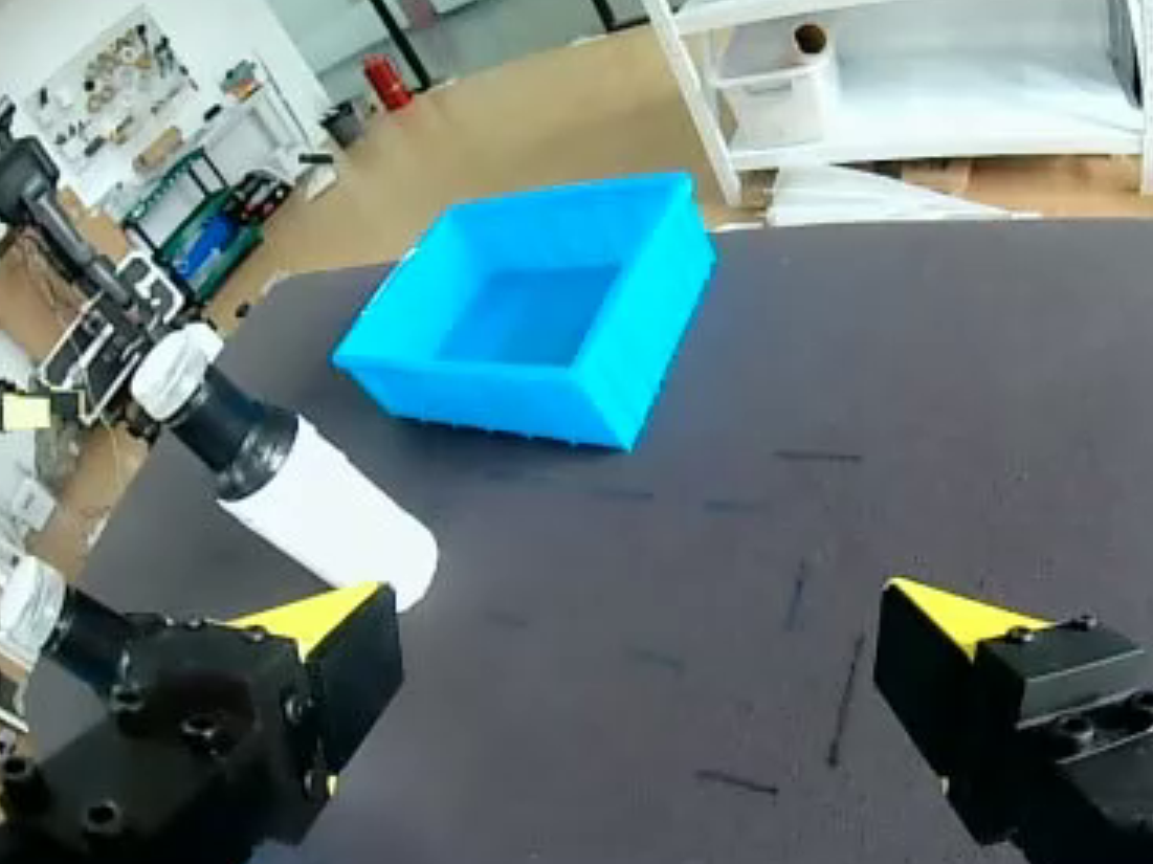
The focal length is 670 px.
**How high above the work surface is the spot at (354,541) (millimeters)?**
Roughly 66 mm

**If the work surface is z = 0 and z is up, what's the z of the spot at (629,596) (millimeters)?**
Roughly 0 mm

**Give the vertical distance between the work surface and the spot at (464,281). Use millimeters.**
Roughly 27 mm

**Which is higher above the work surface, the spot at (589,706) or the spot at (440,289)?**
The spot at (440,289)

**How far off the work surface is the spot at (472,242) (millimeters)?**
Roughly 44 mm

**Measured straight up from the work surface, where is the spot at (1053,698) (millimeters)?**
Roughly 192 mm

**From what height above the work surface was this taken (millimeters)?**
Roughly 275 mm

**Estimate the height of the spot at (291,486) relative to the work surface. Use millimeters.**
Roughly 115 mm

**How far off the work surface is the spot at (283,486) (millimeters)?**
Roughly 119 mm

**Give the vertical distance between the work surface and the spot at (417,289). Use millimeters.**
Roughly 56 mm

